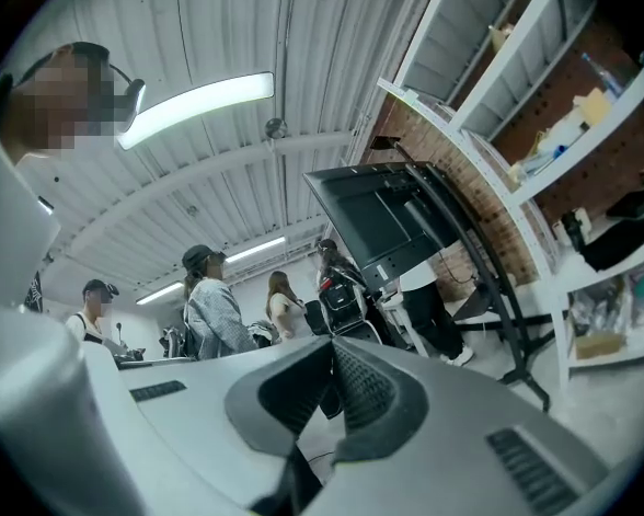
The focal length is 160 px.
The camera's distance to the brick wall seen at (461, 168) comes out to 39.0 in.
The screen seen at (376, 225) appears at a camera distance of 28.9 in.
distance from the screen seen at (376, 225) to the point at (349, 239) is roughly 6.1 in
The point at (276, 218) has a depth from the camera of 127.4 in.
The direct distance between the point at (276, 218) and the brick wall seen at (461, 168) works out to 119.8 in.
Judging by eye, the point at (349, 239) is 27.4 in from the camera.
